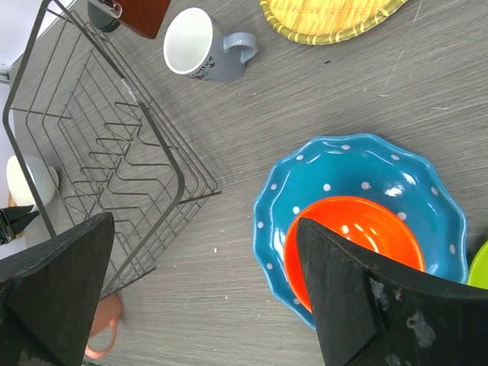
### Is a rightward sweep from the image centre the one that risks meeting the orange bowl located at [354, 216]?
Yes.

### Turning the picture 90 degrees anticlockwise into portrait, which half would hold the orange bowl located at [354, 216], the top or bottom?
Top.

